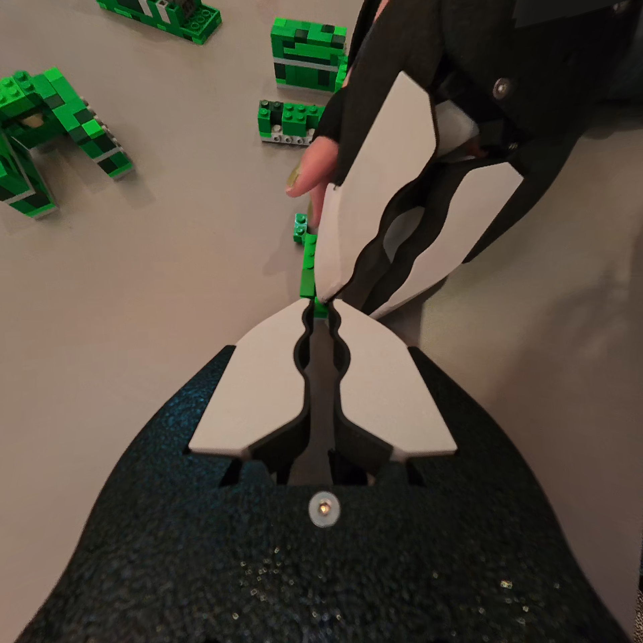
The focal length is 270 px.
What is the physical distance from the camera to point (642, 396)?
15.4 centimetres

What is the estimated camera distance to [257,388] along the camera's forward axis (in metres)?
0.079

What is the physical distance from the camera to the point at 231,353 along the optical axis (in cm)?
9.2

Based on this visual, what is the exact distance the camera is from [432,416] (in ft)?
0.234

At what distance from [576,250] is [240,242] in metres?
0.219

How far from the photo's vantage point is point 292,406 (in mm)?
73

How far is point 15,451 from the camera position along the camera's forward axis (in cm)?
13.8

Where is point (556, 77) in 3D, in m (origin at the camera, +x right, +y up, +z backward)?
(0.082, 0.085, -0.095)

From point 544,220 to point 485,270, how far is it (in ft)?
0.193

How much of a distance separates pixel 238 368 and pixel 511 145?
5.44 inches

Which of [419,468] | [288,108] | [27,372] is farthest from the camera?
[288,108]

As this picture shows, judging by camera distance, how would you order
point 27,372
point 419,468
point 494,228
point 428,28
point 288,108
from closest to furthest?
1. point 419,468
2. point 428,28
3. point 494,228
4. point 27,372
5. point 288,108

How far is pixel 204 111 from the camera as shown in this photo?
198 mm

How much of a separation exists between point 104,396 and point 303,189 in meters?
0.150

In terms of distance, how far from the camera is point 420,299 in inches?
6.54

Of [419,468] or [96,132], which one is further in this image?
[96,132]

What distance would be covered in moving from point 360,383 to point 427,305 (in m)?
0.104

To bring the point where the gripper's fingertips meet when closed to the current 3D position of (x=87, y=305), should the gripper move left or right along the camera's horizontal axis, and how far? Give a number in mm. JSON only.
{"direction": "left", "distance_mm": 138}

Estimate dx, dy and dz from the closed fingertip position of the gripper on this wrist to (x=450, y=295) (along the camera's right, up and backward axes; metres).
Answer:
(0.080, 0.007, -0.023)

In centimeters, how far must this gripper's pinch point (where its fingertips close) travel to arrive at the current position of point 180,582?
11.6

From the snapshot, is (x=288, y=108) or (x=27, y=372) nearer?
(x=27, y=372)

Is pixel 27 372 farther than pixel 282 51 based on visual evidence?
No

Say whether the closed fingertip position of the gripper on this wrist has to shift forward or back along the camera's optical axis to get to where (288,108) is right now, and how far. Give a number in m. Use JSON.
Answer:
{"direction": "forward", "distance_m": 0.034}

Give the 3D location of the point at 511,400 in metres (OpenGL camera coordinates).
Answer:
(0.107, -0.045, -0.152)

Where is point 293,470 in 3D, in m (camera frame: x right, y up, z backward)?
(-0.014, -0.078, -0.140)

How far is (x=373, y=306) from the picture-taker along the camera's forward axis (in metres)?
0.140

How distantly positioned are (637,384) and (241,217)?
10.16 inches
